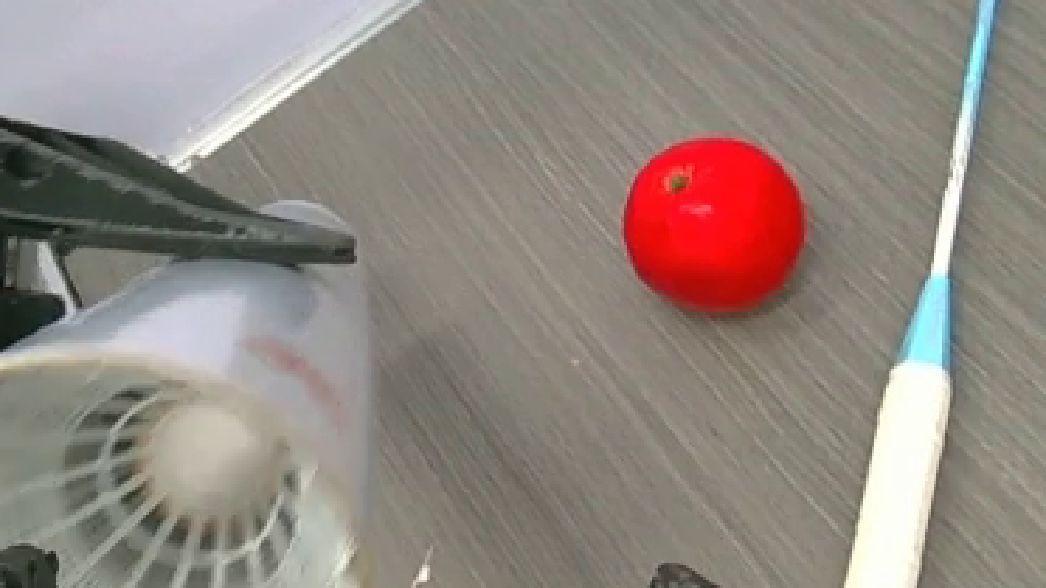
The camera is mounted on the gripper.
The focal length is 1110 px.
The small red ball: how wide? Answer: 7.6 cm.
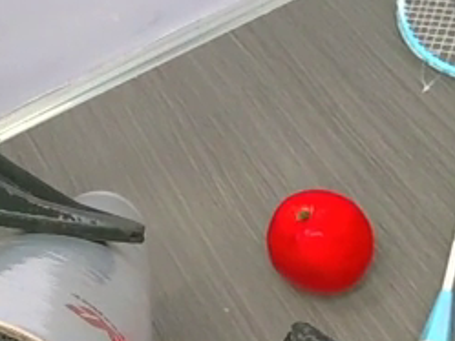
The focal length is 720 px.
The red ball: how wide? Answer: 7.5 cm.
